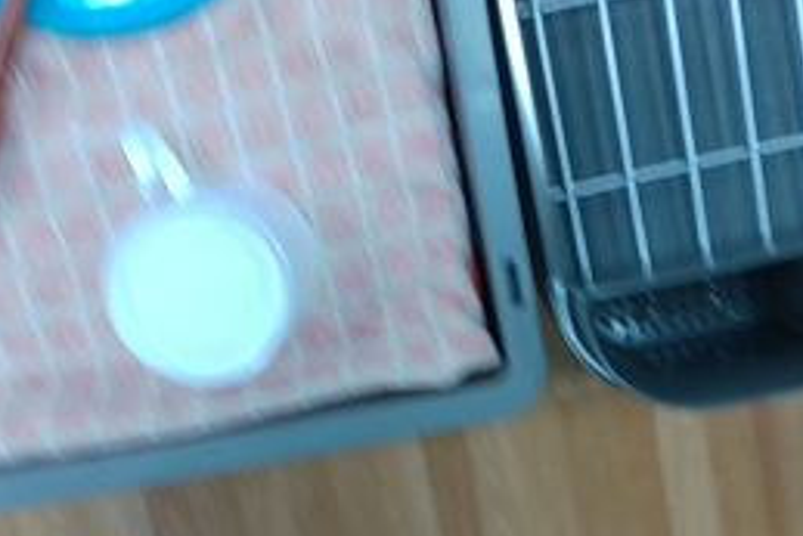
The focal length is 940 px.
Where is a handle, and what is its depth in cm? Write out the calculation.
Position in the image: (162, 181)
Edges: (136, 174), (175, 155)
Size in the image = sqrt((175 - 136)**2 + (174 - 155)**2) = 43 px
Real size ~ 1.8 cm
Distance = focal length * real size / size in the image = 940 * 1.8 / 43 = 39.3 cm
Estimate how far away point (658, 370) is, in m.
0.44
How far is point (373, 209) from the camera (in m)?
0.42
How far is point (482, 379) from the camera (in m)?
0.42
